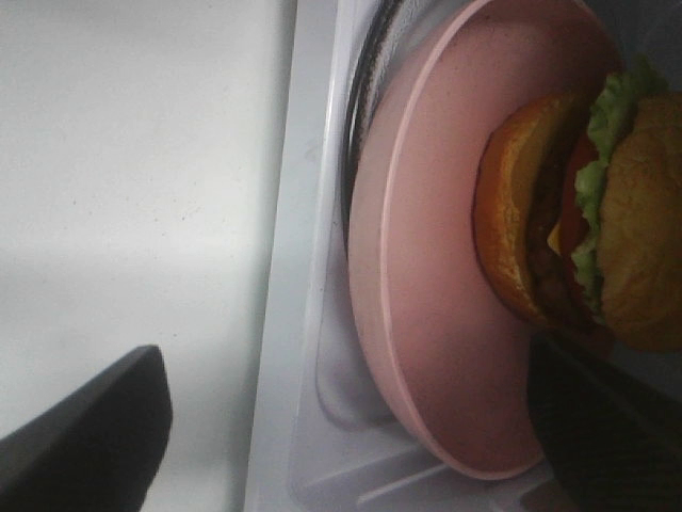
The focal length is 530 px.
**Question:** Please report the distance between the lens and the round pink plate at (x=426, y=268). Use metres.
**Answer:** ~0.225 m

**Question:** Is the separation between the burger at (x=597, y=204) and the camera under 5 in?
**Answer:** no

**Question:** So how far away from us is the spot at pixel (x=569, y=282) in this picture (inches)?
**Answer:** ~8.2 in

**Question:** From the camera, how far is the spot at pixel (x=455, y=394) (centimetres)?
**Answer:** ~23.1 cm

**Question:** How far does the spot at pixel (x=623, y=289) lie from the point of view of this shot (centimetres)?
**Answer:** ~19.1 cm

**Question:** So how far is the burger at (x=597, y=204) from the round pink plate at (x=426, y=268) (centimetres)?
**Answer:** ~6.9 cm

